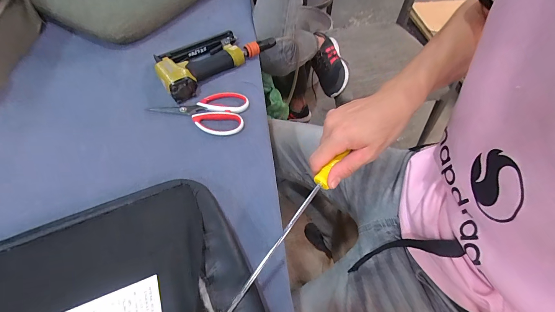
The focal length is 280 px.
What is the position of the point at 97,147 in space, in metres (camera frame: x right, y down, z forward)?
(-0.328, -0.016, 0.515)

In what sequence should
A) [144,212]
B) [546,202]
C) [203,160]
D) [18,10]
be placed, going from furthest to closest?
[18,10]
[203,160]
[144,212]
[546,202]

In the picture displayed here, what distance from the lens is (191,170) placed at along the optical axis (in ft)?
1.512

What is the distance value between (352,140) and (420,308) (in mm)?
277

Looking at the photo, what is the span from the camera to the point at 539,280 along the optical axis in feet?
0.789

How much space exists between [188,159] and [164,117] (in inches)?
4.59

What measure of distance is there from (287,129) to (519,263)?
17.98 inches

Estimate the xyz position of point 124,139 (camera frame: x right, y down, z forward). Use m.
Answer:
(-0.281, -0.030, 0.521)

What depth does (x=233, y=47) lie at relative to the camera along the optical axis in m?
0.602

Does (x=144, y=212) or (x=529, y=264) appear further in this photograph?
(x=144, y=212)

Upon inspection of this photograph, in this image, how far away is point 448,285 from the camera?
0.383 meters

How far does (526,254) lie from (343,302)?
0.887ft

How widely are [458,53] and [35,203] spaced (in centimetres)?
64.6

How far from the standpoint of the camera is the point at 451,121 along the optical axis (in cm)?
35.6

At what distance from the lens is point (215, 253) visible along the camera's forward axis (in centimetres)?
34.4

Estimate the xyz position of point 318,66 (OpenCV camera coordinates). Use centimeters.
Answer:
(14.4, -31.7, 100.0)

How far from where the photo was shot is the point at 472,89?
31.4 cm

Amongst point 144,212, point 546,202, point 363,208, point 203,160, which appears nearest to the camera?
point 546,202

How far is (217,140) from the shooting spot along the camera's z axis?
1.619 feet

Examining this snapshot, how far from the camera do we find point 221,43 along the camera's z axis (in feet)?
2.049

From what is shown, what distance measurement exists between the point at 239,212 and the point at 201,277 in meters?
0.114

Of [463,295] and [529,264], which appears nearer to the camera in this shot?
[529,264]

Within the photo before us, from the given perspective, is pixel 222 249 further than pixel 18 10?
No
